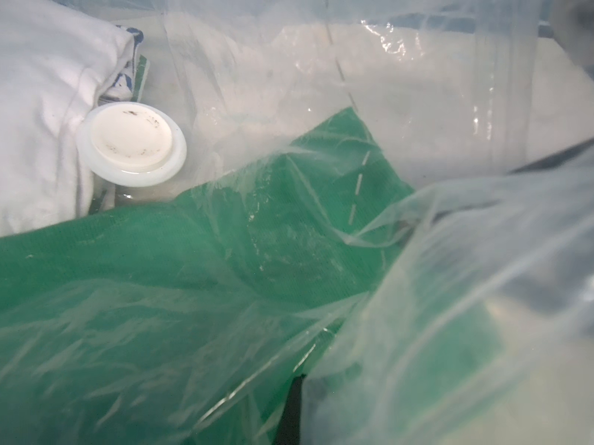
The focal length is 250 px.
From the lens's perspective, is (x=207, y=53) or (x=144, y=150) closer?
(x=144, y=150)

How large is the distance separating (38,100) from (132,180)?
56 millimetres

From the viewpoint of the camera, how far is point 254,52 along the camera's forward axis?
27.9 centimetres

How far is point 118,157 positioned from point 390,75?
11.58 inches

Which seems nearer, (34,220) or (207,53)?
(34,220)

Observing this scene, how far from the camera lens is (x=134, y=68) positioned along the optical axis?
18.5 centimetres

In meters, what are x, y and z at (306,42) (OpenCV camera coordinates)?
(0.012, -0.201, 0.299)

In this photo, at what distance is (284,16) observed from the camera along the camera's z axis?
1.039 ft

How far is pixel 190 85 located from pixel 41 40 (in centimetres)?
10.6

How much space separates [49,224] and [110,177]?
0.034 metres

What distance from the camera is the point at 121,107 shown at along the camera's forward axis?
15.1 cm

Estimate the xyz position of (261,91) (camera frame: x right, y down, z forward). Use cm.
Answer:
(-3.5, -12.3, 25.4)

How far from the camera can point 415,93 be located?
11.37 inches

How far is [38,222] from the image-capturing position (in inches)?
5.06

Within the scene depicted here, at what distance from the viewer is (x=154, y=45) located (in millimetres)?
262

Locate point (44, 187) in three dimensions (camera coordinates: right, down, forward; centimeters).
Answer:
(-12.3, -1.6, 13.0)

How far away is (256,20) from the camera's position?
11.97 inches

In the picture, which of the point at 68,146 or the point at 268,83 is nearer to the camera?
the point at 68,146

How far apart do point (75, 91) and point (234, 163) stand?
9.9 cm

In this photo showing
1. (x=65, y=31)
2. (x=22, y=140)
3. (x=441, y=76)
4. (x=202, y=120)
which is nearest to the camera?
(x=22, y=140)

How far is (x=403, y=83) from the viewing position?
29.4 cm

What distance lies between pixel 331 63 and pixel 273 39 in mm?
71

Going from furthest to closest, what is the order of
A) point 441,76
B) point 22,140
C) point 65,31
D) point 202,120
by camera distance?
1. point 441,76
2. point 202,120
3. point 65,31
4. point 22,140
